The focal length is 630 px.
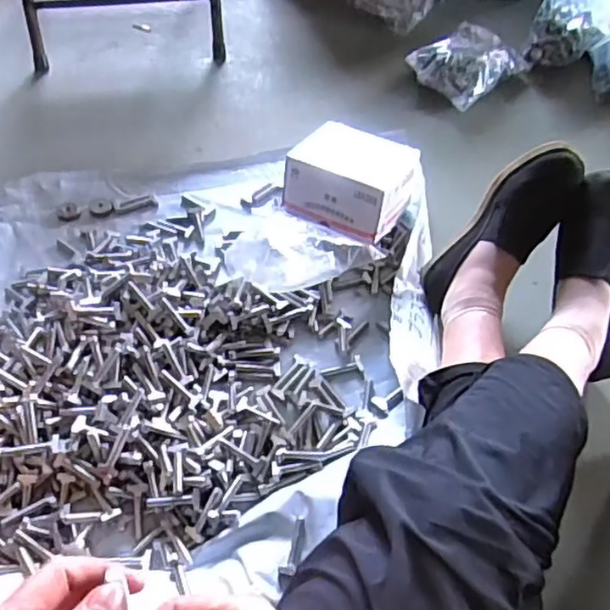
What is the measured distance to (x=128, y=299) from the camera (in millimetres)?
755

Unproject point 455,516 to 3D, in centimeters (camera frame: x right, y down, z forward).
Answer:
(9.6, 13.5, 40.2)

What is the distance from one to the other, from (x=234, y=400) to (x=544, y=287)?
0.436 meters

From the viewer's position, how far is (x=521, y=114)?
1.098m

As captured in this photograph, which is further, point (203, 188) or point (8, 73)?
point (8, 73)

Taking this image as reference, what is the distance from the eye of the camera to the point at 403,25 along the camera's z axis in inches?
48.69

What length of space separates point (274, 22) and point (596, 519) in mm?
1023

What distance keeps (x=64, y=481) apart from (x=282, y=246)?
13.57 inches

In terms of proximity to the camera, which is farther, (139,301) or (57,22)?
(57,22)

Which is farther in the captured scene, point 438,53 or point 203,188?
point 438,53

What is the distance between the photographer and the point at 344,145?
2.810ft

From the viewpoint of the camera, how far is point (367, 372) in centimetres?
77.4

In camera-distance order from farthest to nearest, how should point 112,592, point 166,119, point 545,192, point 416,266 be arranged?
point 166,119, point 416,266, point 545,192, point 112,592

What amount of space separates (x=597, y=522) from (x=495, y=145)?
0.612 meters

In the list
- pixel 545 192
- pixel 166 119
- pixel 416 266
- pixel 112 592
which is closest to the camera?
pixel 112 592

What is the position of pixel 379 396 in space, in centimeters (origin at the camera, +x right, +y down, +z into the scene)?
(8.9, 10.9, 75.4)

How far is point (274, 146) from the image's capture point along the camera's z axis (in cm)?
99.6

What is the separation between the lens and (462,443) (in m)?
0.482

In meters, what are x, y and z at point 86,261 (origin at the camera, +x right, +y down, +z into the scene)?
(-0.284, -0.056, 0.827)

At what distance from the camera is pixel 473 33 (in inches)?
44.33

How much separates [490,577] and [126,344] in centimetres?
47.8

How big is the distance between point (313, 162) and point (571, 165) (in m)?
0.313

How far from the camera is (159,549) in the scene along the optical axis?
0.636 metres
